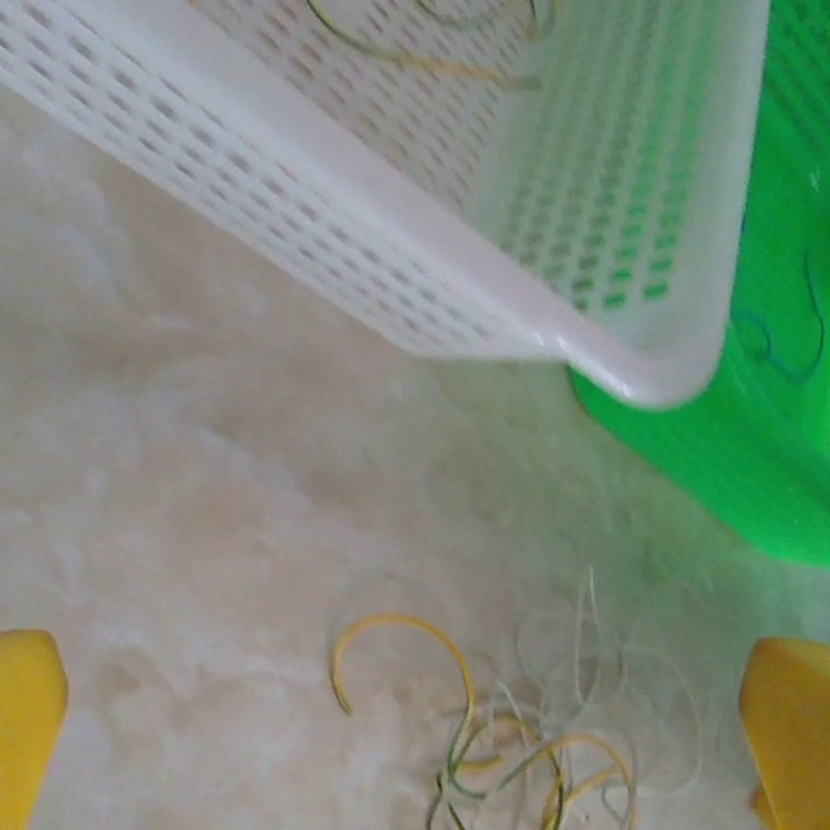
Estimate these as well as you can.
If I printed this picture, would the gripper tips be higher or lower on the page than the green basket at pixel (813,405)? The gripper tips are lower in the picture.
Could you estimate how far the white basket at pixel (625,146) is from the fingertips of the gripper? The white basket at pixel (625,146) is located 24cm from the end effector's fingertips.
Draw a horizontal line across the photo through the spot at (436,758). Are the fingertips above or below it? In the photo, the fingertips are above the spot at (436,758).
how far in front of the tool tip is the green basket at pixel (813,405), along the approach The approach depth from the fingertips to the green basket at pixel (813,405) is about 32cm.
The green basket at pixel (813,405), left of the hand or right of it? To bring the tool in line with the green basket at pixel (813,405), nudge it right.
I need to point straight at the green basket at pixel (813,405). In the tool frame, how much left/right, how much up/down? Aligning the claw with the green basket at pixel (813,405) in the tool frame takes 26cm to the right and 11cm down.
